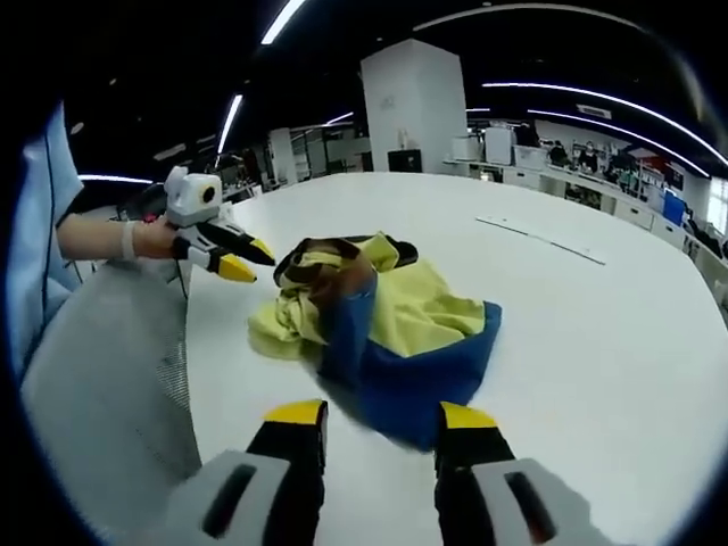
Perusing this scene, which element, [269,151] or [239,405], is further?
[269,151]

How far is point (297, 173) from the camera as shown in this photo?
17.510 ft

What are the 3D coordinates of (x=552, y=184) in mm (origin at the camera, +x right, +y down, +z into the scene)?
(1969, -1199, 1960)

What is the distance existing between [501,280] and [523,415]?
0.18 m

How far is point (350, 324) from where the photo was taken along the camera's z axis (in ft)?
0.53

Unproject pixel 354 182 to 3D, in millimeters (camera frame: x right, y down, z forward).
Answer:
(-114, -558, 1134)

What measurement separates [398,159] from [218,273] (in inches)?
107.45

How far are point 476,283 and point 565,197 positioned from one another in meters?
4.73

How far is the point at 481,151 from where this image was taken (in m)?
2.07

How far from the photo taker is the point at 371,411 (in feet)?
0.49

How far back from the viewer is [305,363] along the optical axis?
7.67 inches

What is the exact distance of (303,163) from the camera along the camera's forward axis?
17.559ft

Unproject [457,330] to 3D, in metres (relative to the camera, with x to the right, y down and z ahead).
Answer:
(0.067, 0.032, 0.190)

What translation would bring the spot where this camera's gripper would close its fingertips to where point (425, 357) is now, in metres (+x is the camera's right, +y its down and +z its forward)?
(0.023, -0.009, 0.032)

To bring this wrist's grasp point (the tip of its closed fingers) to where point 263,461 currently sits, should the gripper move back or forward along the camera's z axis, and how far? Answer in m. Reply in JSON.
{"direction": "back", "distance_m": 0.073}

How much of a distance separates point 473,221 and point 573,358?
0.38 m

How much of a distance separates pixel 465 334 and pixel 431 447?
3.85 inches

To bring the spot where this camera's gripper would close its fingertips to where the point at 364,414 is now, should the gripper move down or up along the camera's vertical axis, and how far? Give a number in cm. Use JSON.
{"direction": "down", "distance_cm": 3.0}

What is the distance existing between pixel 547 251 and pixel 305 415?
417 millimetres

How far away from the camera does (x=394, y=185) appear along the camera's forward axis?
3.010ft

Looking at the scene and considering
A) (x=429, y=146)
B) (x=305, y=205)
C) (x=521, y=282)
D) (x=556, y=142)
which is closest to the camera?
(x=521, y=282)

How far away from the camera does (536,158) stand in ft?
5.21

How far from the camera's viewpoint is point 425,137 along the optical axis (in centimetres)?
231.3

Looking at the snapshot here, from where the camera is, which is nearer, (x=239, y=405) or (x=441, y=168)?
(x=239, y=405)

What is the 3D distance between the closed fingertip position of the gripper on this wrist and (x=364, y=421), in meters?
0.04

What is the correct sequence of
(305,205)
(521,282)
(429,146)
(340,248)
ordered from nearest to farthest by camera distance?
(340,248), (521,282), (305,205), (429,146)
